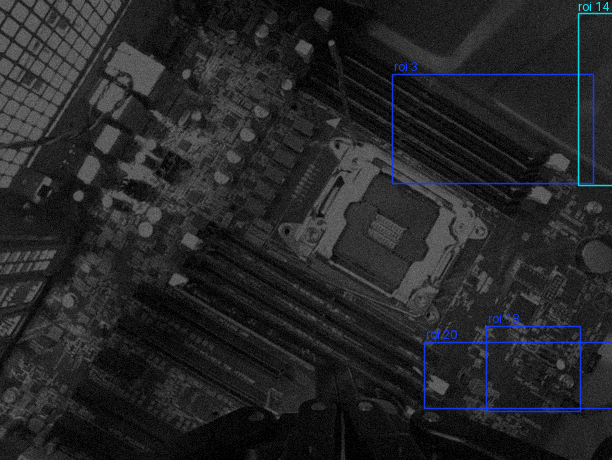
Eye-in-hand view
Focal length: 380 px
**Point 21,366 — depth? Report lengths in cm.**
20.3 cm

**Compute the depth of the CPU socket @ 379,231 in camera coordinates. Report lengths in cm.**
21.3 cm

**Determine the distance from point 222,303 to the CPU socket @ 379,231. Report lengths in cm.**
9.7 cm

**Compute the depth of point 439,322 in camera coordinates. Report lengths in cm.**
21.4 cm

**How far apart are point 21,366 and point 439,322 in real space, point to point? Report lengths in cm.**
23.3 cm

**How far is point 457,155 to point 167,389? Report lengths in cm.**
20.8 cm

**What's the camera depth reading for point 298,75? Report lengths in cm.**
19.7 cm

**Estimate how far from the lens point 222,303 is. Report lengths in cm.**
20.8 cm

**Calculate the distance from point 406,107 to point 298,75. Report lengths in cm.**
6.2 cm

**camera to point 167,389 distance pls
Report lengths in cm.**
20.7 cm

